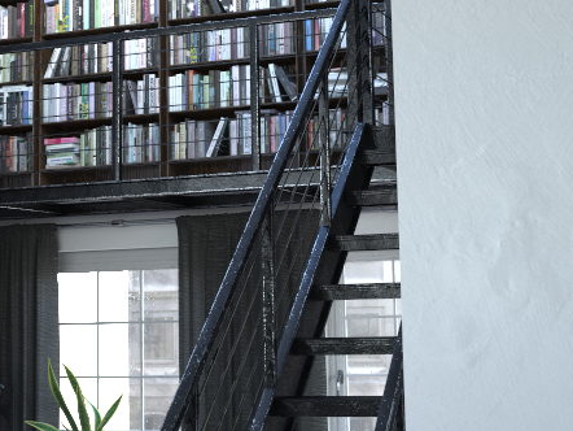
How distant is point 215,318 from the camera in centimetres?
320

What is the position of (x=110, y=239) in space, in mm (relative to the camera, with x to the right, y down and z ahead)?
(-1118, 149, 7419)

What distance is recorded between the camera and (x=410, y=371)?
1.91 metres

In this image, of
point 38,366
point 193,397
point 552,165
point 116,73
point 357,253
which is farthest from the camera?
point 38,366

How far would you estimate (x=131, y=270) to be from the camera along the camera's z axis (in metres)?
7.49

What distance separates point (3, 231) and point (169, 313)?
1234mm

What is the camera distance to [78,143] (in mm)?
7300

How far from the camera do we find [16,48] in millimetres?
6659

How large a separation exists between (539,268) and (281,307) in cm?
501

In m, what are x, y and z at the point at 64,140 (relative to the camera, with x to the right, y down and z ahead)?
(-1.39, -0.47, 7.28)

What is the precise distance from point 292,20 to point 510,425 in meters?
4.42

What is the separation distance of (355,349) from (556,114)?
1954mm

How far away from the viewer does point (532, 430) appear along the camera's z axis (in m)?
1.83

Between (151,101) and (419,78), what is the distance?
527cm

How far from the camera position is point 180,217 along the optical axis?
7.13 m

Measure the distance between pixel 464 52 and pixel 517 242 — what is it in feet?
1.08

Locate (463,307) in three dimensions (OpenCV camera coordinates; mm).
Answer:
(290, 149, 1880)

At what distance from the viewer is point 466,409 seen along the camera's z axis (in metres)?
1.87

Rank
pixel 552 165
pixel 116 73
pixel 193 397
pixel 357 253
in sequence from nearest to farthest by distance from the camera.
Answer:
pixel 552 165, pixel 193 397, pixel 116 73, pixel 357 253

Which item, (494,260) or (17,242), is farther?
(17,242)

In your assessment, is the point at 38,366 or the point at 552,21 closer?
the point at 552,21

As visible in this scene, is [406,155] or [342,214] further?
[342,214]

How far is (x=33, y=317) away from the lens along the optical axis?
7.45 m
